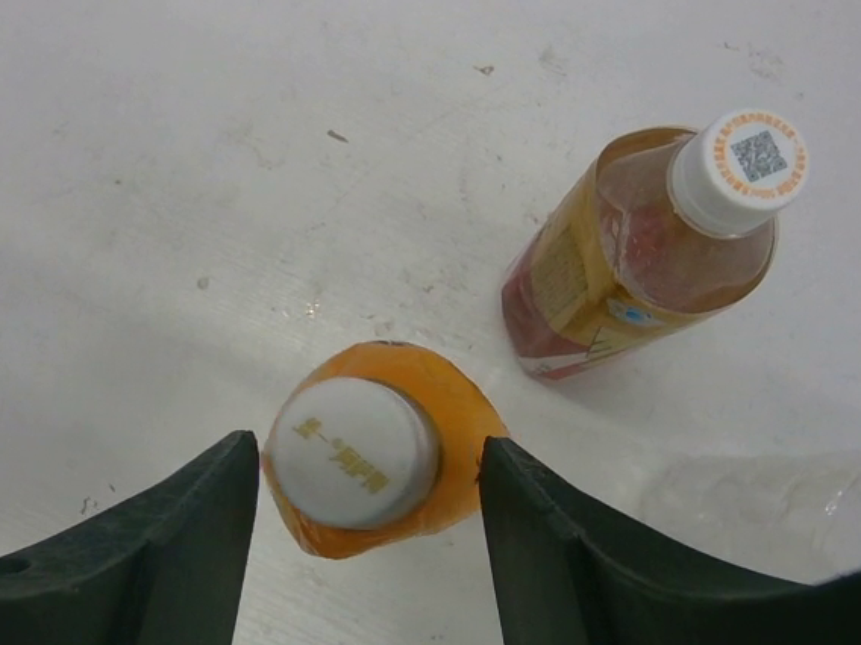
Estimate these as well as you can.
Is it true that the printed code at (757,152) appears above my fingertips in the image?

Yes.

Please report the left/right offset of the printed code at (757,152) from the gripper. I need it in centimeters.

Right by 10.1 cm.

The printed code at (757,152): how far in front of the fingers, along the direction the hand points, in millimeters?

68 mm.

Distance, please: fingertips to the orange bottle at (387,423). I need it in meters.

0.025 m.

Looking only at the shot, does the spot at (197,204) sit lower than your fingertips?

No.

